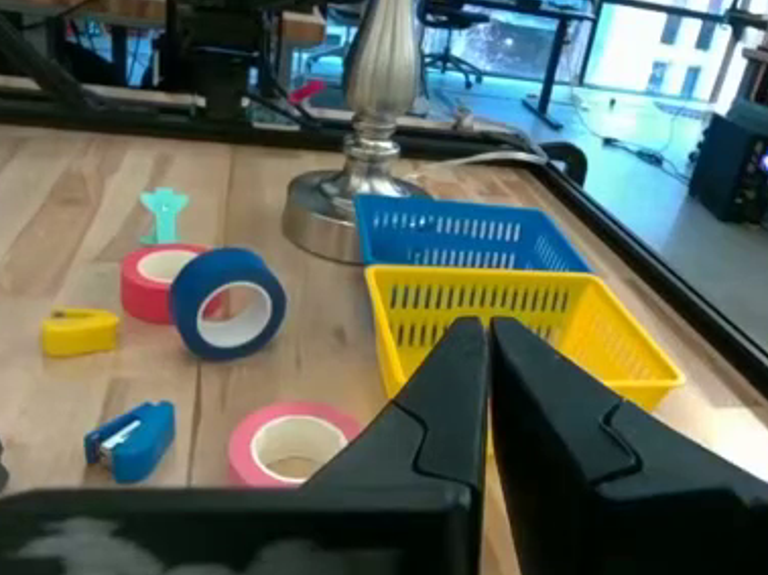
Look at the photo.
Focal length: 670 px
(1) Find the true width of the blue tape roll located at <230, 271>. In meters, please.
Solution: Maybe 0.059 meters.
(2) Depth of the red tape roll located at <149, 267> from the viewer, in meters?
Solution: It's about 0.420 meters away.
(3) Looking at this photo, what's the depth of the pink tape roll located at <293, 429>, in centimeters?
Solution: Maybe 31.0 centimeters.
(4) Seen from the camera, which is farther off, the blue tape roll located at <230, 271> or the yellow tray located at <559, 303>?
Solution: the yellow tray
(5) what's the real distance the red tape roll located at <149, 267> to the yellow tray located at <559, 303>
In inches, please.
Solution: It's about 10.4 inches.
